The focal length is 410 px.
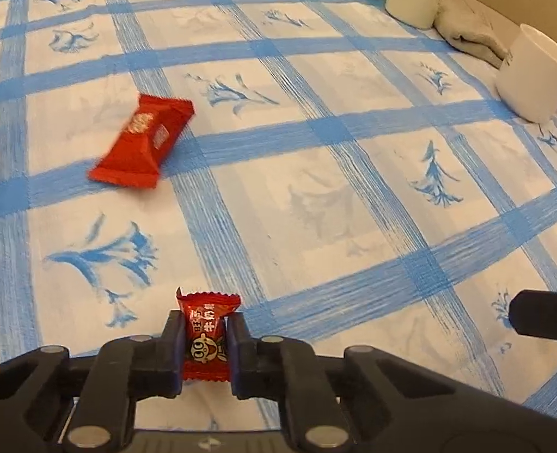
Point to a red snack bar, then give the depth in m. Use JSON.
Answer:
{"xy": [140, 141], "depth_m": 0.213}

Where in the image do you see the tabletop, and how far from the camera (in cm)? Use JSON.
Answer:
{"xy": [328, 182], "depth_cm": 25.8}

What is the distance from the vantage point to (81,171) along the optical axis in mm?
224

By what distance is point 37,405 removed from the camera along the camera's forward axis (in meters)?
0.062

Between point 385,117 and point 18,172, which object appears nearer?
point 18,172

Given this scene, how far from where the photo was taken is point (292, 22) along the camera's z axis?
1.278ft

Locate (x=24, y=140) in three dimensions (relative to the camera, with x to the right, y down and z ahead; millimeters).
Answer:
(-168, -59, 229)

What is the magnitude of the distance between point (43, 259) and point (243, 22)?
305mm

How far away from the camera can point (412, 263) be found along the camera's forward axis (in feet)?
0.770

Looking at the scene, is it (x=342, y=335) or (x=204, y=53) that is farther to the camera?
(x=204, y=53)

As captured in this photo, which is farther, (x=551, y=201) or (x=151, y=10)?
(x=151, y=10)

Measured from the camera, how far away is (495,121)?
35.9cm

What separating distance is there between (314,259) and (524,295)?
0.373 ft

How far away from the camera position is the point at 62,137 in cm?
23.6

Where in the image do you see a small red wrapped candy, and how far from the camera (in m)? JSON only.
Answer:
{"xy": [207, 340], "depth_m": 0.142}

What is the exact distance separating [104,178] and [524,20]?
1.320 meters

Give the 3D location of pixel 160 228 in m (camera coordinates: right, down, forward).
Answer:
(-0.063, 0.001, 0.213)

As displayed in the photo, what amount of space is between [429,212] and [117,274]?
199mm

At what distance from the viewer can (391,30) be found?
430 mm

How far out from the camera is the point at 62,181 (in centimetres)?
21.7
